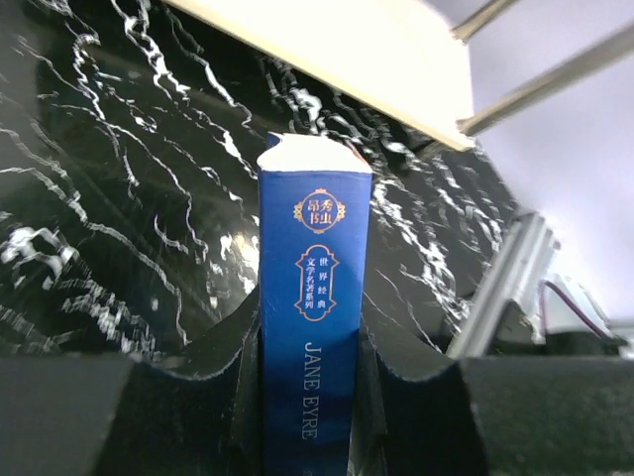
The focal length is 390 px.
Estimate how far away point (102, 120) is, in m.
0.323
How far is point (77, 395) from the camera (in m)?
0.033
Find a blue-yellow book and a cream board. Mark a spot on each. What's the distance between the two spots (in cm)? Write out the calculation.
Blue-yellow book: at (315, 180), depth ≈ 9.2 cm
Cream board: at (390, 54), depth ≈ 45.8 cm
Difference in the image plane ≈ 22.7 cm
Depth difference = 45.8 - 9.2 = 36.6 cm
Total distance = sqrt(difference in the image plane^2 + depth difference^2) = sqrt(22.7^2 + 36.6^2) = 43.1 cm
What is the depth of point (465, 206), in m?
0.579
